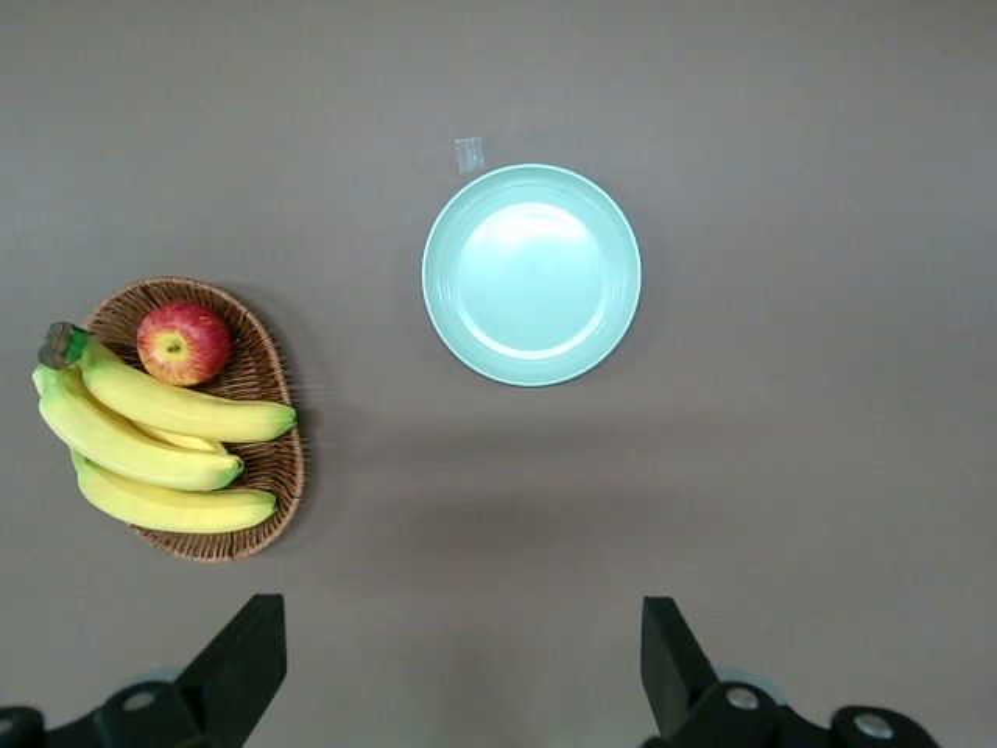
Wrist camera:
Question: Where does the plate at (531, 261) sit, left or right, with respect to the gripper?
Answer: With the gripper as reference, the plate at (531, 261) sits to the right.

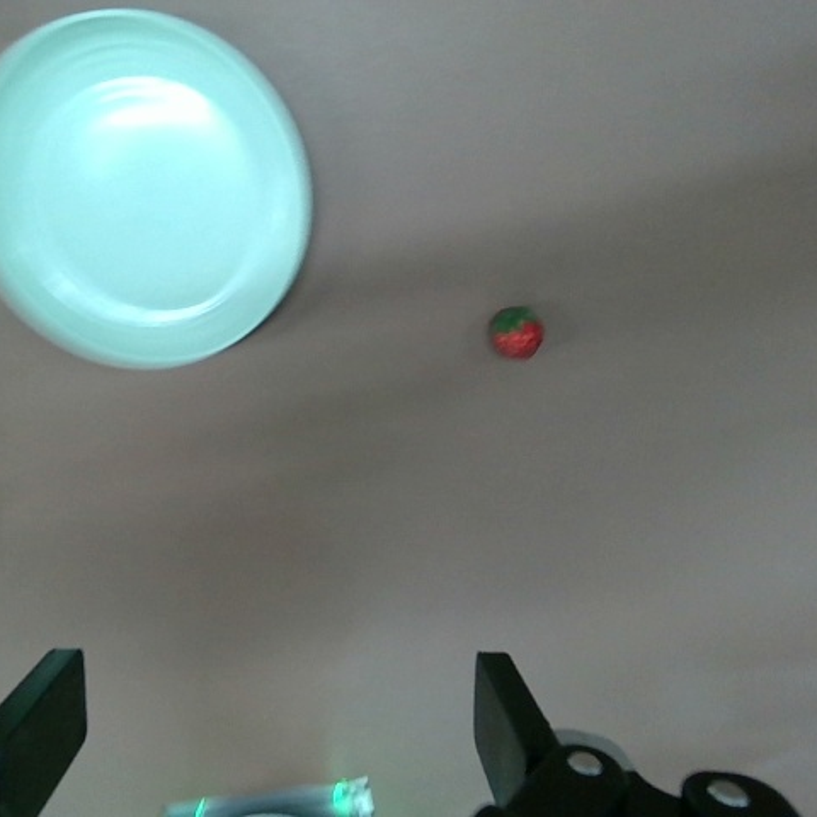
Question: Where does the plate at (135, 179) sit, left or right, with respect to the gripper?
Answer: With the gripper as reference, the plate at (135, 179) sits to the left.

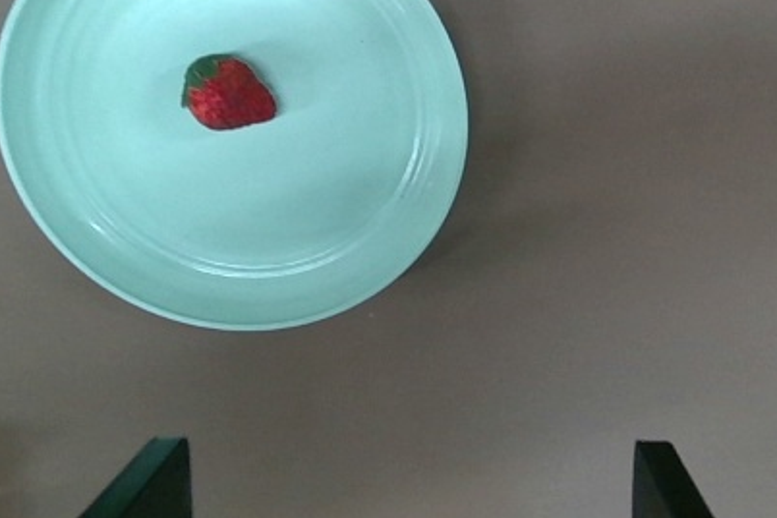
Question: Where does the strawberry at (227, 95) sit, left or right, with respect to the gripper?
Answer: With the gripper as reference, the strawberry at (227, 95) sits to the left.

